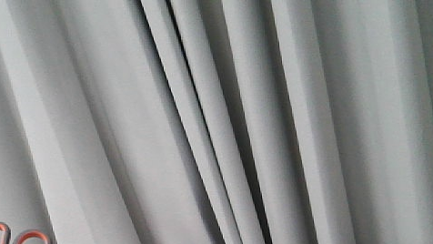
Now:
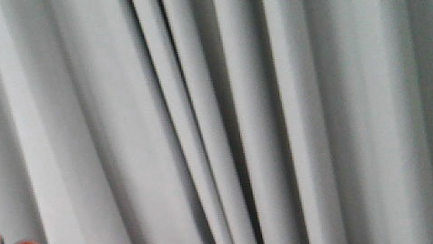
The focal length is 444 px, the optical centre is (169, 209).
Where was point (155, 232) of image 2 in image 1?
[161, 223]
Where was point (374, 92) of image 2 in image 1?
[384, 83]
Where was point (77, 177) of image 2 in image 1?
[84, 167]
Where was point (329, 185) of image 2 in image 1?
[337, 177]
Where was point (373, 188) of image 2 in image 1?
[381, 181]
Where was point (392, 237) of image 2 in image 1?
[400, 229]
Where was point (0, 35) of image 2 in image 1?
[8, 24]
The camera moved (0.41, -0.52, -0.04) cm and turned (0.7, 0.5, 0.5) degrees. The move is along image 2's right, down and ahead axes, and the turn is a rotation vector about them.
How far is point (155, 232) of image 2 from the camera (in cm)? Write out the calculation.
In image 1: (161, 223)
Lens distortion: small
With the camera's turn undone = (161, 223) rotated by (-0.7, -0.5, -0.5) degrees = (157, 229)
Shift in y = 229 - 232 = -3 px, too small to triangulate
Depth by eye ≈ 66.0 cm
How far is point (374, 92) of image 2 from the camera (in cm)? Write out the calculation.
In image 1: (384, 83)
Lens distortion: small
With the camera's turn undone = (384, 83) rotated by (-0.7, -0.5, -0.5) degrees = (377, 88)
Shift in y = 88 - 92 = -4 px, too small to triangulate
Depth by eye ≈ 55.3 cm
